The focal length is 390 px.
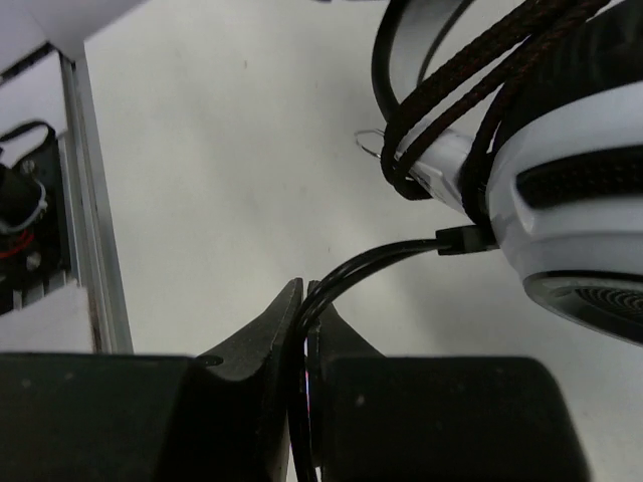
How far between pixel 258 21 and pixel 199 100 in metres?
0.127

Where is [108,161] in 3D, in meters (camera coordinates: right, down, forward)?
(-0.257, -0.103, 0.468)

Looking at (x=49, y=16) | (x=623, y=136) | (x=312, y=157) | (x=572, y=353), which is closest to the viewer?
(x=623, y=136)

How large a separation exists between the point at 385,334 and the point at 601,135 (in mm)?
240

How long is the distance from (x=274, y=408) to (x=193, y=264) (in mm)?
329

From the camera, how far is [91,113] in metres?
0.523

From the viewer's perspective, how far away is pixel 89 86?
551 mm

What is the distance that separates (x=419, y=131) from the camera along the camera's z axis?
0.121m

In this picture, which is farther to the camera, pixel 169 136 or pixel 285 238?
pixel 169 136

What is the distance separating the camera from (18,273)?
16.81 inches

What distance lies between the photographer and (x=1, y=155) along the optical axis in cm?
51.8

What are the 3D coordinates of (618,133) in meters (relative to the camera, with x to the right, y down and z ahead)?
(0.049, -0.019, 0.064)

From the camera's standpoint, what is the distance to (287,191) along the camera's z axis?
0.368 meters

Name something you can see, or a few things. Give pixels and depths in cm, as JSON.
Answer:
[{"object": "white ear cup", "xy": [563, 170], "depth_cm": 7.4}, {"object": "metal rail", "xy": [90, 200], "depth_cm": 45.4}]

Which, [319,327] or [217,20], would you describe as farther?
[217,20]

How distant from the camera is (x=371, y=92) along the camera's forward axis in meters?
0.382

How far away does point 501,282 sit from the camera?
0.916ft

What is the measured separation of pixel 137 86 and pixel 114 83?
1.85 inches
